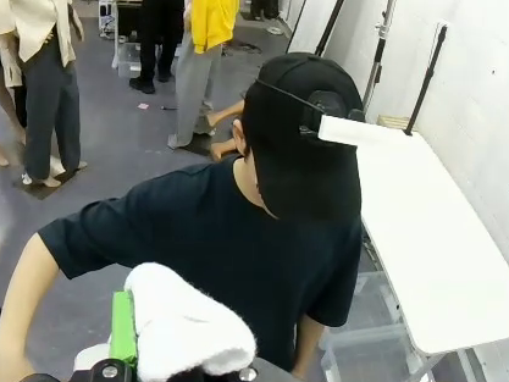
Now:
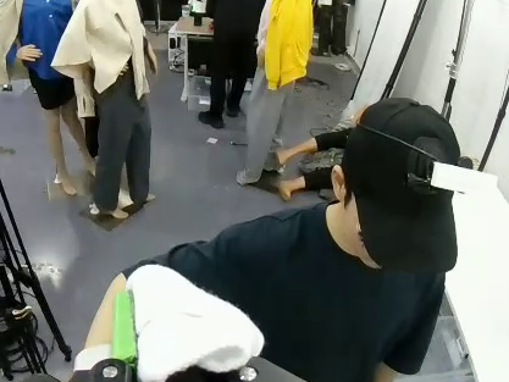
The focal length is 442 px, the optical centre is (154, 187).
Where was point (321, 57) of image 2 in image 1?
[253, 22]
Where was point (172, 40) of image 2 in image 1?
[103, 8]
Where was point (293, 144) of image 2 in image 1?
[223, 107]
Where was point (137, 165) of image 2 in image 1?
[67, 132]
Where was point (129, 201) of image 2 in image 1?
[61, 170]
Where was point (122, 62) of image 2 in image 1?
[47, 30]
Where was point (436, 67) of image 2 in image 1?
[367, 29]
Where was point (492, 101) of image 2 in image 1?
[422, 61]
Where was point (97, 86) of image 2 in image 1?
[22, 54]
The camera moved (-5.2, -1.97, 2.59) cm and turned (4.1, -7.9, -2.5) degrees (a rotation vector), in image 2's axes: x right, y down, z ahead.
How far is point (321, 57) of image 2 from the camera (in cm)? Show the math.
Same point in image 1: (253, 22)
Lens distortion: too large to triangulate
Depth by eye ≈ 559.8 cm
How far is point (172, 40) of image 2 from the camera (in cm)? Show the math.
Same point in image 1: (103, 8)
Lens distortion: too large to triangulate
Depth by eye ≈ 503.5 cm
